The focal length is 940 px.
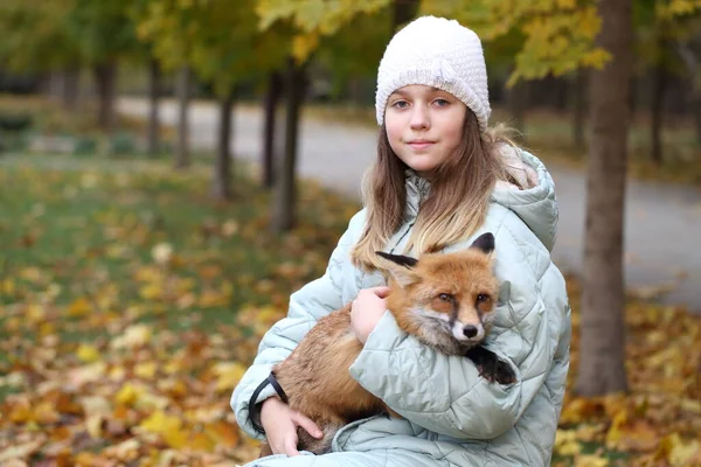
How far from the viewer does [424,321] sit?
259 cm

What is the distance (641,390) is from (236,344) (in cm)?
327

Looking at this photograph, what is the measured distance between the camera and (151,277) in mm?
10164

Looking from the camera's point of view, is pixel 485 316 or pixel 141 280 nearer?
pixel 485 316

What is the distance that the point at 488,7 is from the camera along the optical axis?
543cm

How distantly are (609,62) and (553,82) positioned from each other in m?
42.7

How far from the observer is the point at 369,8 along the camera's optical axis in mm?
5664

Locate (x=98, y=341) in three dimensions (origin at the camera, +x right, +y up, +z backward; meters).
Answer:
(-2.08, -0.89, -7.75)

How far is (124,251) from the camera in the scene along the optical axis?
38.1 feet

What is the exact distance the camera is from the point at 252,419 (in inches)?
124

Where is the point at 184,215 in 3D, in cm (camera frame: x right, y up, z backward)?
(-257, 28, -1447)

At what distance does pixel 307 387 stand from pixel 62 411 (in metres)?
3.40

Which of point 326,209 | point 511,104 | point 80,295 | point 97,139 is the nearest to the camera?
point 80,295

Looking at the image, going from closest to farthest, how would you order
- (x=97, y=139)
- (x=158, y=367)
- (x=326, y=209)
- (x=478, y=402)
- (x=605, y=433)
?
(x=478, y=402)
(x=605, y=433)
(x=158, y=367)
(x=326, y=209)
(x=97, y=139)

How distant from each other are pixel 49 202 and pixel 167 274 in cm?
600

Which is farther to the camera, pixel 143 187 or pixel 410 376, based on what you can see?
pixel 143 187

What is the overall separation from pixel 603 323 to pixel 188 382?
2892 millimetres

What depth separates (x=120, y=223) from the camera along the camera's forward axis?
45.0 ft

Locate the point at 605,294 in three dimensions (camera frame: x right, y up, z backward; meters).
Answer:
(1.70, -0.41, -6.24)

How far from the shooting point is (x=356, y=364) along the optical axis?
2.60 meters

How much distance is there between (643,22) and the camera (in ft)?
34.2

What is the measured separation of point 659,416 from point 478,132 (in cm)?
334

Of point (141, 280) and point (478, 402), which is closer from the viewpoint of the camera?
point (478, 402)
